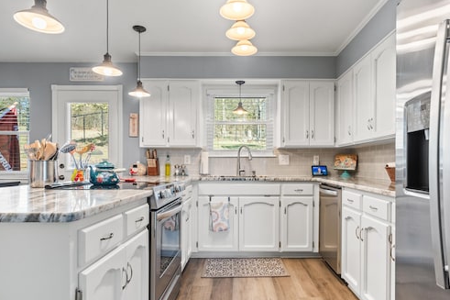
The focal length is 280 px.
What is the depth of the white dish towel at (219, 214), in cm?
320.9
